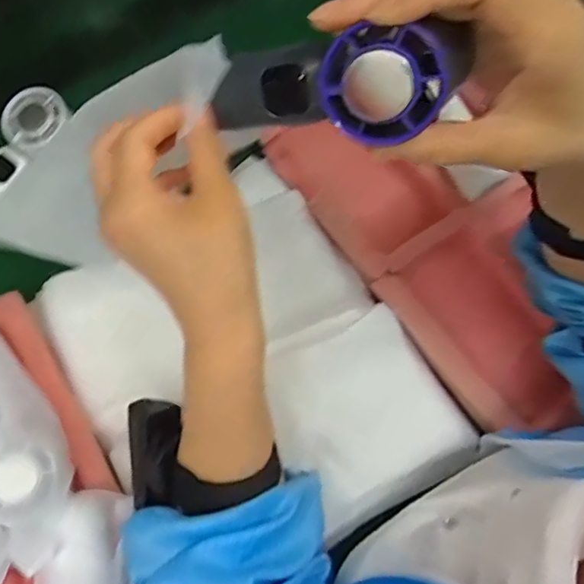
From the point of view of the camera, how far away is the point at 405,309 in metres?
0.451

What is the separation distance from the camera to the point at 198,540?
0.953ft

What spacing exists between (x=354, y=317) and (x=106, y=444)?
0.211m

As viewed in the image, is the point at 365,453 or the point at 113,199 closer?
the point at 113,199

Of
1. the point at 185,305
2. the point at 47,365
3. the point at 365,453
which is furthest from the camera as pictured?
the point at 365,453

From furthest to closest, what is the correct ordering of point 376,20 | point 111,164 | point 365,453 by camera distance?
point 365,453, point 111,164, point 376,20

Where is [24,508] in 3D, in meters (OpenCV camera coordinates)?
(-0.168, 0.135, 0.327)

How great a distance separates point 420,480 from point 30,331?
0.306 metres

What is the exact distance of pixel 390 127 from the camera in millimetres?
243

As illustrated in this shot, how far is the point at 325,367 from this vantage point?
446 mm

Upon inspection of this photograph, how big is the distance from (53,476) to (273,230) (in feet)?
0.894

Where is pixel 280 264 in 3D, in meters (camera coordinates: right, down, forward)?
(-0.015, -0.027, 0.513)

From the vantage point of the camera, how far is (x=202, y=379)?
0.964ft

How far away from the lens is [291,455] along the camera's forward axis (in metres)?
0.411

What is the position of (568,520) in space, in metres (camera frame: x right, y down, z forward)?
(0.114, 0.096, 0.268)

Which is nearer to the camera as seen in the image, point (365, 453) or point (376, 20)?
point (376, 20)

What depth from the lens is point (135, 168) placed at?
0.254 metres

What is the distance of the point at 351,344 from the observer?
0.448 meters

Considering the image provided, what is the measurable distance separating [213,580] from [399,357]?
230 millimetres

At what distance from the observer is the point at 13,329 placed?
1.285 ft

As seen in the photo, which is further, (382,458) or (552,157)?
(382,458)

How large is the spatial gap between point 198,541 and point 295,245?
0.278 meters

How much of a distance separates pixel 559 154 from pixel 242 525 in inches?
9.19
